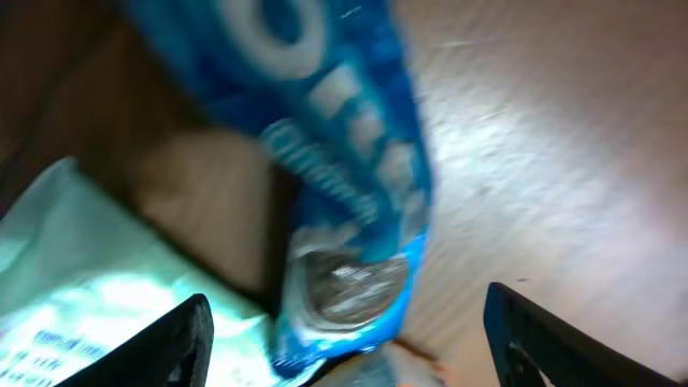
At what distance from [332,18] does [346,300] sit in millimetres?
80

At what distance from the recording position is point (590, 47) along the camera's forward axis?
4.47 inches

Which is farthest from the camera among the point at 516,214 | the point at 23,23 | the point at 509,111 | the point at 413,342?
the point at 413,342

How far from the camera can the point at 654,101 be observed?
0.414 ft

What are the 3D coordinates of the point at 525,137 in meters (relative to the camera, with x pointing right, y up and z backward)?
(0.067, 0.020, -0.127)

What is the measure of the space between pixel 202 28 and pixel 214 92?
0.013 m

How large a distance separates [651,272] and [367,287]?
16.3 cm

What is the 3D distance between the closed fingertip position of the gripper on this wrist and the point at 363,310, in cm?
2.2

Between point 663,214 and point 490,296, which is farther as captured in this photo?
point 663,214

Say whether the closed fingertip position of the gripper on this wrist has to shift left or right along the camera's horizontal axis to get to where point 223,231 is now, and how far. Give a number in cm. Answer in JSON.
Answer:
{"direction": "left", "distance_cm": 4.3}

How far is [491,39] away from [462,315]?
0.128 meters

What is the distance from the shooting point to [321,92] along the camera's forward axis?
8.1cm

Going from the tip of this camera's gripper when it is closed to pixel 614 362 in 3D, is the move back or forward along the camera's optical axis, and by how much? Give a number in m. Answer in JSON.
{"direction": "back", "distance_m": 0.034}

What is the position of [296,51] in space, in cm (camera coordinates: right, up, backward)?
(-1.0, 3.1, -7.7)

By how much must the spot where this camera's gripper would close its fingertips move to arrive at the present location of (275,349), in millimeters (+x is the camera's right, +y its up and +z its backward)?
(-25, -26, -40)

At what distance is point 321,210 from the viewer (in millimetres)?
90

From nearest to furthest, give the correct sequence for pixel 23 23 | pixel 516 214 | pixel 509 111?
1. pixel 23 23
2. pixel 509 111
3. pixel 516 214

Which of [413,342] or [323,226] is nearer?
[323,226]

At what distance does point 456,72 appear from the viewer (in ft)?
0.367

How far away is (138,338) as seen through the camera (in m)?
0.069

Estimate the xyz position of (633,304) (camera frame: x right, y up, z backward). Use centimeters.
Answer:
(15.8, -6.1, -18.6)

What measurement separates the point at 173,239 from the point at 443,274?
0.113 metres

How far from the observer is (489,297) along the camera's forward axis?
0.311ft

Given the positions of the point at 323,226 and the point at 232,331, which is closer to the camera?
the point at 323,226

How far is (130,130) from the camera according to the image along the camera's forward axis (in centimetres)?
10.6

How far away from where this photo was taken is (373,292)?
0.111m

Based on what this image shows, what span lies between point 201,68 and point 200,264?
0.084 metres
